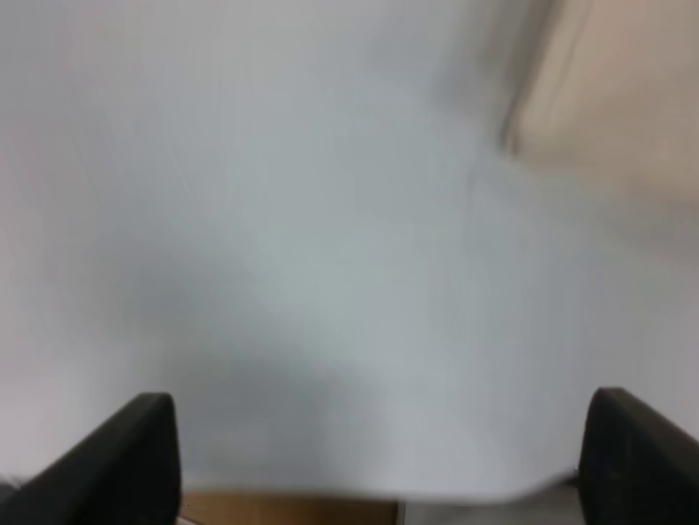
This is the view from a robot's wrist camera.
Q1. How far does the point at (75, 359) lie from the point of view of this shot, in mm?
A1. 381 millimeters.

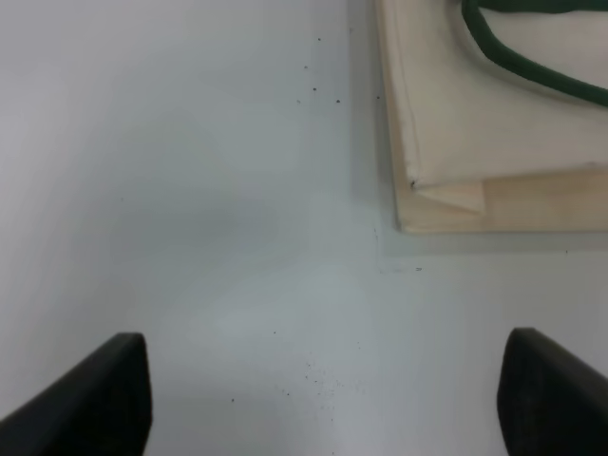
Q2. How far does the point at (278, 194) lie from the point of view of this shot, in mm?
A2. 426 millimeters.

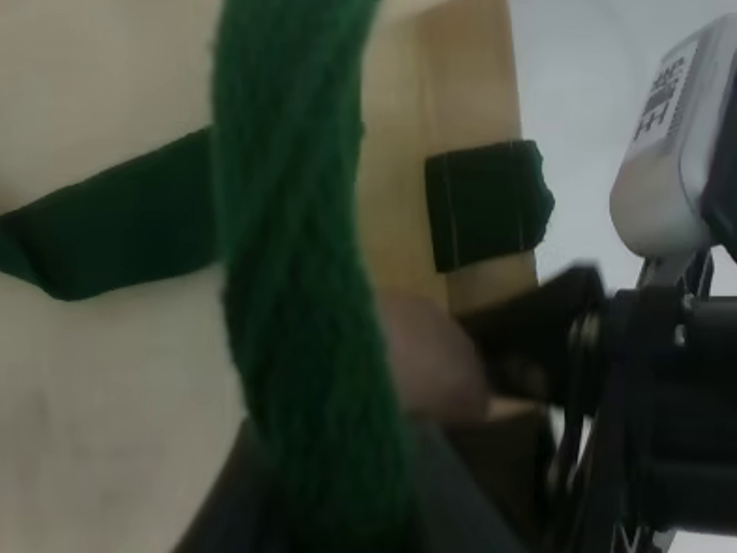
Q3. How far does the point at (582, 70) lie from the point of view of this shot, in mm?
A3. 491 millimeters.

